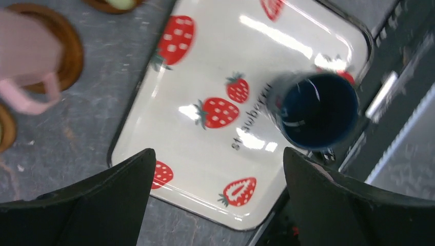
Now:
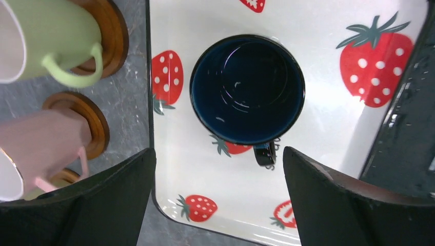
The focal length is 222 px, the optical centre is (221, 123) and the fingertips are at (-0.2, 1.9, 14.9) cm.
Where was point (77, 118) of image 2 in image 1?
[56, 40]
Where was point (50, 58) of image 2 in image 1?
out of view
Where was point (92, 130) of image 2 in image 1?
[64, 61]
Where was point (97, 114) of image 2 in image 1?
[79, 46]
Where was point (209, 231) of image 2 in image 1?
[157, 199]
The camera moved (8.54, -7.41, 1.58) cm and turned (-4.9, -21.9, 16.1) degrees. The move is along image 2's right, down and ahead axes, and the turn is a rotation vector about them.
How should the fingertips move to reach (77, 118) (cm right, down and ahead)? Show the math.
Match in image 1: (56, 40)
Lens distortion: small
Without the rotation = (56, 40) rotated by (4.9, 21.9, -16.1) degrees = (144, 67)
Parallax in x = 144 - 77 = 67 px
Pixels from centre = 144 - 221 = -77 px
Depth = (focal length · move right - pixels from centre · move ahead) / parallax = (222 · 8.54 - (-77) · 1.58) / 67 = (1895.88 - (-121.66)) / 67 = 2017.54 / 67 = 30.1 cm
Right of the camera = (x - centre x) · depth / focal length = (77 - 221) · 30.1 / 222 = -19.5 cm
Down from the camera = (y - centre y) · depth / focal length = (118 - 123) · 30.1 / 222 = -0.7 cm
Offset = (right, down, depth) - fingertips = (-19.5, -0.7, 30.1) - (-0.2, 1.9, 14.9) = (-19.3, -2.6, 15.2) cm
Between the fingers? no
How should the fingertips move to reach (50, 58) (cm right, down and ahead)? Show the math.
Match in image 1: out of view, so can't triangulate
Depth ≈ 19.6 cm
Right of the camera = (x - centre x) · depth / focal length = (50 - 221) · 19.6 / 222 = -15.1 cm
Down from the camera = (y - centre y) · depth / focal length = (58 - 123) · 19.6 / 222 = -5.7 cm
Offset = (right, down, depth) - fingertips = (-15.1, -5.7, 19.6) - (-0.2, 1.9, 14.9) = (-14.9, -7.6, 4.7) cm
Between the fingers? no
